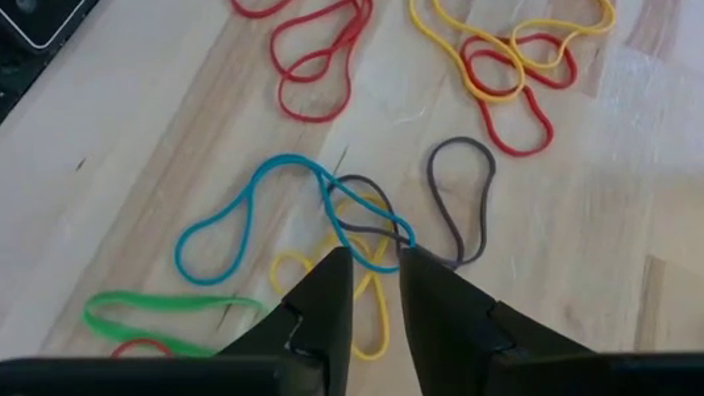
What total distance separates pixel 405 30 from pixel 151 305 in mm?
195

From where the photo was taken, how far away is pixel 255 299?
0.189 meters

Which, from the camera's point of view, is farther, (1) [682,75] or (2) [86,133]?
(1) [682,75]

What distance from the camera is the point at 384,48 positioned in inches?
9.46

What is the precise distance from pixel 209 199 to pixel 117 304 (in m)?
0.059

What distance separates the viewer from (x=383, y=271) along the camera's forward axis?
19.9 centimetres

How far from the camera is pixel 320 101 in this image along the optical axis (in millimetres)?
224

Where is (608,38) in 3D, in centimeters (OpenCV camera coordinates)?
(16.0, -9.9, 26.7)

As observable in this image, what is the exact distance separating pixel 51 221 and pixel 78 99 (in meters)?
0.062

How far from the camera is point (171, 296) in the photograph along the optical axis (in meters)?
0.184

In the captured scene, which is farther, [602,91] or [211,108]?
[602,91]

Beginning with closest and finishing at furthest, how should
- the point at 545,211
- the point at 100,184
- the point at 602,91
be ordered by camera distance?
1. the point at 100,184
2. the point at 545,211
3. the point at 602,91

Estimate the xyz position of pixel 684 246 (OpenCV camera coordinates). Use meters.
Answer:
(0.177, 0.026, 0.229)

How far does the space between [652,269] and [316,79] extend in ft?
0.657

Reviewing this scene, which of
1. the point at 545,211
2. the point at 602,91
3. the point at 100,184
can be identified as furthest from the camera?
the point at 602,91

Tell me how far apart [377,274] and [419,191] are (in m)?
0.047

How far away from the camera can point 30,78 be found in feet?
0.666

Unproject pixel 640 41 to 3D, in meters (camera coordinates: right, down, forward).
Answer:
(0.182, -0.099, 0.271)

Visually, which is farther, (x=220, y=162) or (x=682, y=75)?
(x=682, y=75)

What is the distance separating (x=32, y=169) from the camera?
0.192 m

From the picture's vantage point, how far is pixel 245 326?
0.184 metres

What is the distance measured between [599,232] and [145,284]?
0.223 m

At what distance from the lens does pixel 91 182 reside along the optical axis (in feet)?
0.636
